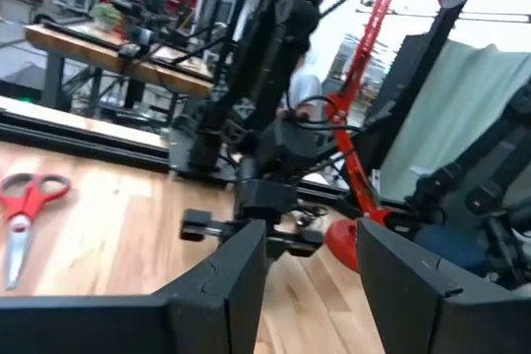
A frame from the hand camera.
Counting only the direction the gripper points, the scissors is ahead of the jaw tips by 23.7 centimetres.
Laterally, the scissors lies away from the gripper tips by 31.7 centimetres to the left.
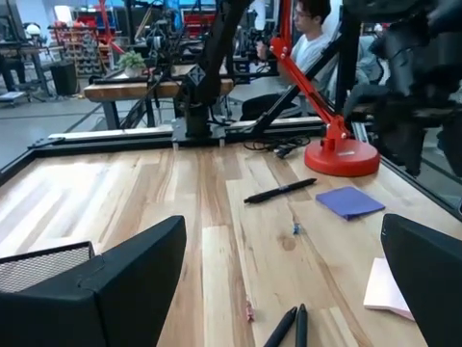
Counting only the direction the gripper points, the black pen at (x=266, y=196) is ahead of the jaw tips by 37.3 centimetres.
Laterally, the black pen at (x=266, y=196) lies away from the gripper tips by 0.3 centimetres to the left.
